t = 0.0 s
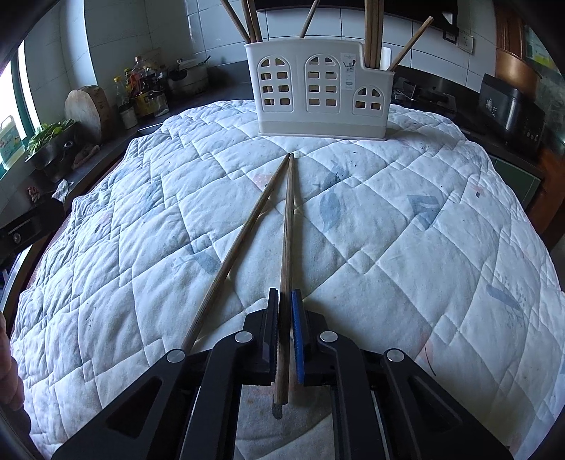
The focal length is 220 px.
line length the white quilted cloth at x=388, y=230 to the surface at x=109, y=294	24.8 cm
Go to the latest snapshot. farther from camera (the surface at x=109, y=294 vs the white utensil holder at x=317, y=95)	The white utensil holder at x=317, y=95
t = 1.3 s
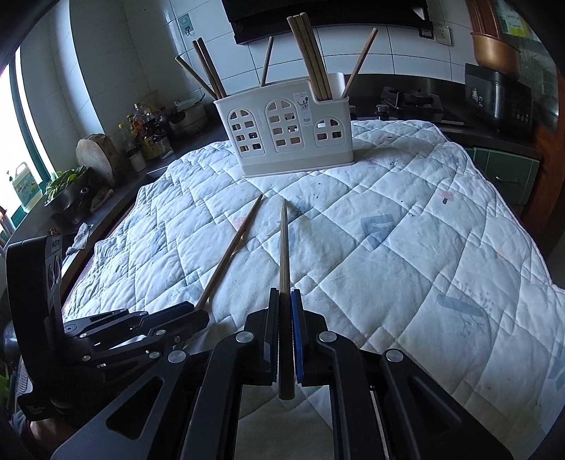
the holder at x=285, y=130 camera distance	29.1 cm
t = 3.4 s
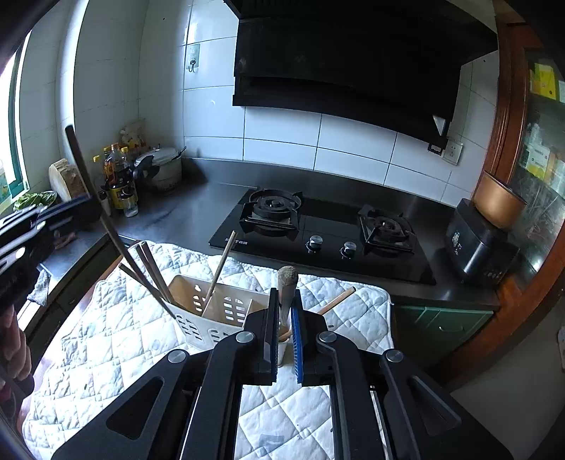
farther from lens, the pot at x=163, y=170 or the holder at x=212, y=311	The pot
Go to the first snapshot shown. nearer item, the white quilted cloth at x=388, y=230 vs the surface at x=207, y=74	The white quilted cloth at x=388, y=230
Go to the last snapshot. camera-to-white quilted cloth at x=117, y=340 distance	33.1 cm
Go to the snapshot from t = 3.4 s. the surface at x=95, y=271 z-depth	60.1 cm
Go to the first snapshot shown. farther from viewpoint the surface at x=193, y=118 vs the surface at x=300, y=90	The surface at x=193, y=118
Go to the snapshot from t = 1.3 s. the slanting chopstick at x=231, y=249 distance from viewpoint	23.7 cm
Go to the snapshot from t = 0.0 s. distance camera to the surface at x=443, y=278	12.9 cm
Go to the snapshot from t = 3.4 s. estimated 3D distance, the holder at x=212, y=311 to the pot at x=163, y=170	79.2 cm
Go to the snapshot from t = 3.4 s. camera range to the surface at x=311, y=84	67.0 cm
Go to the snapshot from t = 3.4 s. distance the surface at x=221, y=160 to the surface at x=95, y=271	75.0 cm
